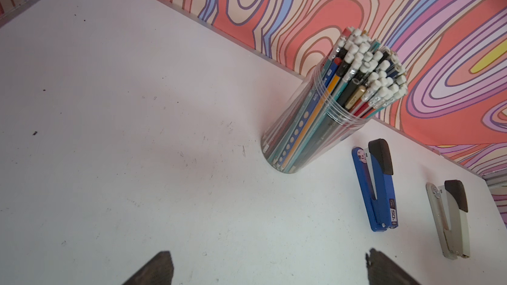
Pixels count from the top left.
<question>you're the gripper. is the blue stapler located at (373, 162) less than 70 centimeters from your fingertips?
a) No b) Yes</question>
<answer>b</answer>
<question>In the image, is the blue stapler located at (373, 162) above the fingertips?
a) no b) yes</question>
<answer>b</answer>
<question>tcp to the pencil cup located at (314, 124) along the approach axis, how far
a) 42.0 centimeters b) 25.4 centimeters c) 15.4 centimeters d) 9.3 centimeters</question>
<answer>c</answer>
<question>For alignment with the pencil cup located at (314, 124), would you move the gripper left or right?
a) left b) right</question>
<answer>b</answer>
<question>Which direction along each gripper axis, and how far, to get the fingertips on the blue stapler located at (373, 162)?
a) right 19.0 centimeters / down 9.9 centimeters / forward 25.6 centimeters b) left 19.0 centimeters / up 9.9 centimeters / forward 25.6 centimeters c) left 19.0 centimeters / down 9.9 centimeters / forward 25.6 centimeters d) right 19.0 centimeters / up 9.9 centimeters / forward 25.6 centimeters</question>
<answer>a</answer>
